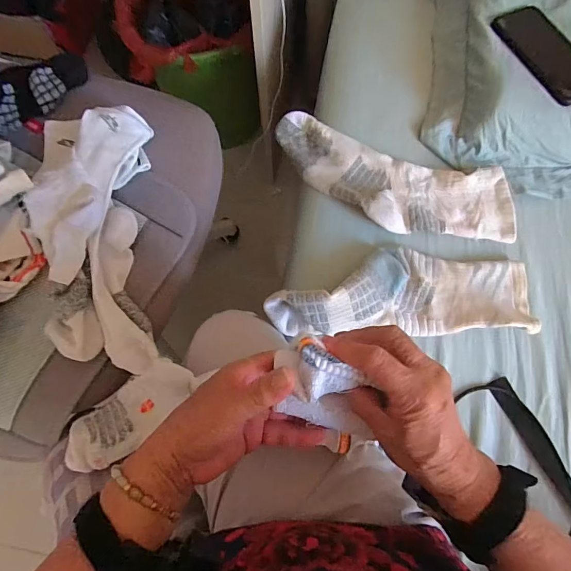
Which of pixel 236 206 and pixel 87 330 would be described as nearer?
pixel 87 330

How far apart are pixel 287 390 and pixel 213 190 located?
42.1 cm

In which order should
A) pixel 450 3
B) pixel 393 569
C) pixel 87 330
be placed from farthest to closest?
1. pixel 450 3
2. pixel 87 330
3. pixel 393 569

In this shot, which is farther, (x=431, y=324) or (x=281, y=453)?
(x=431, y=324)

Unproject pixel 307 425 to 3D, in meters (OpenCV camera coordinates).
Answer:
(0.019, 0.118, 0.337)

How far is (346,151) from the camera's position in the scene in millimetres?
565

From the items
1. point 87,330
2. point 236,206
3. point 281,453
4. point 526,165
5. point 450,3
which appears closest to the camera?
point 281,453

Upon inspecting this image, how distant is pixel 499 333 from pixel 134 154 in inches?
21.28

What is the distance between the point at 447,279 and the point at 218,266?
62.2 centimetres

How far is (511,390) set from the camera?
1.628ft

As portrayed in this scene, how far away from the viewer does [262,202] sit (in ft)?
3.51

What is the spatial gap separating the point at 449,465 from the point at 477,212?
0.38 meters

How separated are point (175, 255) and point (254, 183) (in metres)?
0.55

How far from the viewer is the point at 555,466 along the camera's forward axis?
1.525ft

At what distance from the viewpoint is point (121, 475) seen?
11.01 inches

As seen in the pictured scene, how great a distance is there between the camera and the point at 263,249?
1091 millimetres

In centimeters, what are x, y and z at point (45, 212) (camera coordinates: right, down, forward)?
(-29.9, -9.1, 49.6)

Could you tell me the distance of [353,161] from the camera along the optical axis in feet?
1.85

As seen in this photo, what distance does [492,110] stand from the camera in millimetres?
552

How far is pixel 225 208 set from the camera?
102.4cm

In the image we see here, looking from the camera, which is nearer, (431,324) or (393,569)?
(393,569)

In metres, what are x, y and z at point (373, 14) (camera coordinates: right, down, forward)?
(0.150, -0.459, 0.678)

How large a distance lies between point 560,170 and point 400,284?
0.34 meters
